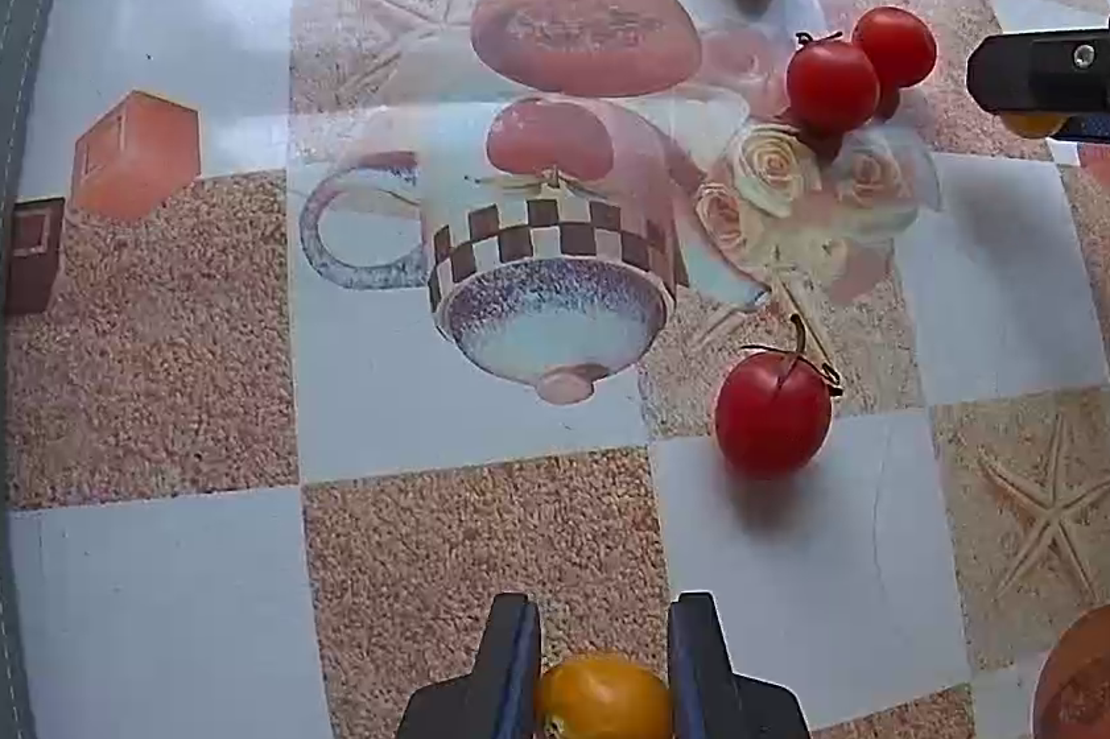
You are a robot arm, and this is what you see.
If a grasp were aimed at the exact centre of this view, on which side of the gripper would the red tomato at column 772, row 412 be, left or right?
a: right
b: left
a
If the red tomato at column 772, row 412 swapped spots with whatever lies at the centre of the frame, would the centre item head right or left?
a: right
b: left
a
